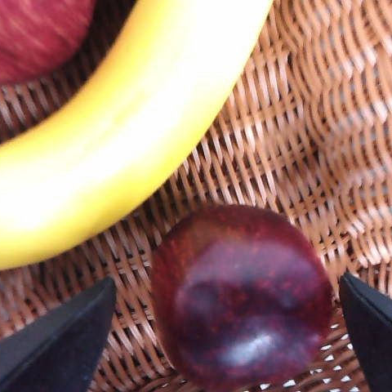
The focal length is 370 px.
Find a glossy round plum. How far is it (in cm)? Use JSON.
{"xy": [241, 296], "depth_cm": 10.5}
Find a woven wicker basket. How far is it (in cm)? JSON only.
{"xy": [387, 163], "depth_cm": 14.2}
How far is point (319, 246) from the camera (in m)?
0.170
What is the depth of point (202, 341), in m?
0.105
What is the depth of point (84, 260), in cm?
15.7
